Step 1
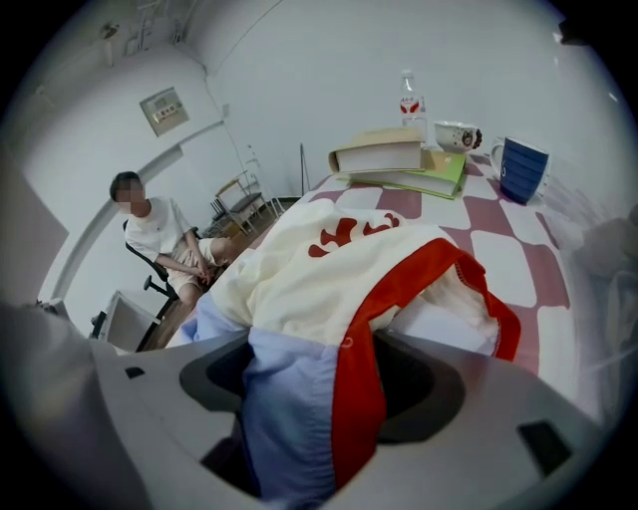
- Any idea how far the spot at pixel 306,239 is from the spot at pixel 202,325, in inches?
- 4.3 in
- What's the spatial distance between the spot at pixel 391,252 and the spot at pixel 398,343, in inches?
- 2.3 in
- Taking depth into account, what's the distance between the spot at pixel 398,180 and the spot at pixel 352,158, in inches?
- 3.4 in
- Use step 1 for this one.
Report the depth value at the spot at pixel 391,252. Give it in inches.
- 3.9 in
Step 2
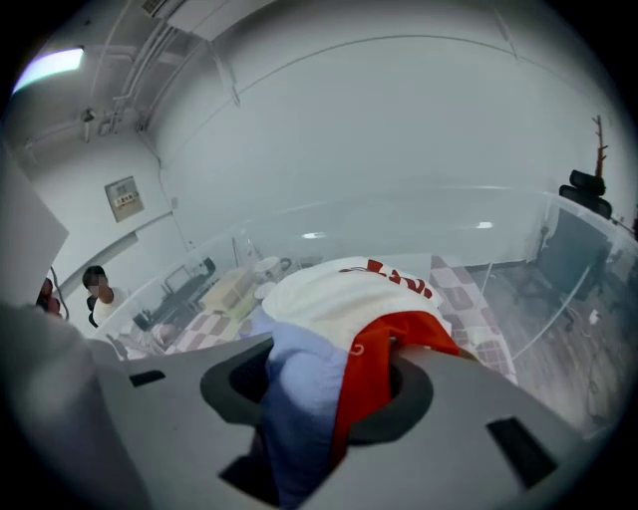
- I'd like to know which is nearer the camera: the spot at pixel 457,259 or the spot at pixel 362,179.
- the spot at pixel 457,259
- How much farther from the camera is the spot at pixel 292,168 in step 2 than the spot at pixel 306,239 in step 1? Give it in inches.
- 40.6 in
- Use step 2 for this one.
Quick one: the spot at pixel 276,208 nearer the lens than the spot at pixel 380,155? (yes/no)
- no
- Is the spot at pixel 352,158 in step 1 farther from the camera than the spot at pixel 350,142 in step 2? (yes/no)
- no
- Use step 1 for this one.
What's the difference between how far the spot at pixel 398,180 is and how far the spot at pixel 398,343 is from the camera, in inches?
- 5.8 in
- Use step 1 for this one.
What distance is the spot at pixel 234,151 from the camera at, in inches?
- 66.6 in
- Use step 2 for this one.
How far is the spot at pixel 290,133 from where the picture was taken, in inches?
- 39.3 in
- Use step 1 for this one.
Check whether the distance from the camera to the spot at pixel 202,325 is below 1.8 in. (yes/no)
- no
